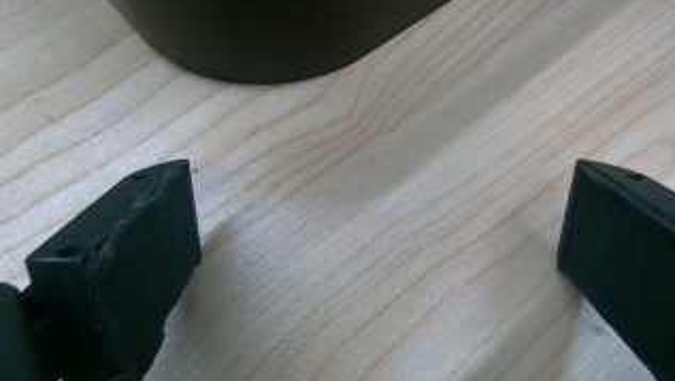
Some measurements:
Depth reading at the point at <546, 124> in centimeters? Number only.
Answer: 11.5
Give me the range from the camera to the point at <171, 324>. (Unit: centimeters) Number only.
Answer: 9.5
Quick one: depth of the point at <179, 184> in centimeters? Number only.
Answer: 8.7
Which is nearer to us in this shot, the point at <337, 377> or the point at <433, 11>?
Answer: point at <337, 377>
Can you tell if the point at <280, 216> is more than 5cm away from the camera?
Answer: yes
